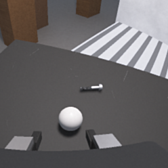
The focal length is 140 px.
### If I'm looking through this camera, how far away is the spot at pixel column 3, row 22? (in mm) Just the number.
1432

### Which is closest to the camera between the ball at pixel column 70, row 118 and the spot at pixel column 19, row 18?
ball at pixel column 70, row 118

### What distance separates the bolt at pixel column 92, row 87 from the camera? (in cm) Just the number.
31.8

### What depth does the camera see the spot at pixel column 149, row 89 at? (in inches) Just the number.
13.8

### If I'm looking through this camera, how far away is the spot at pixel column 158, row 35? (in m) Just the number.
0.549

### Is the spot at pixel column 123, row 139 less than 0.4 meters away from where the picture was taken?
Yes.

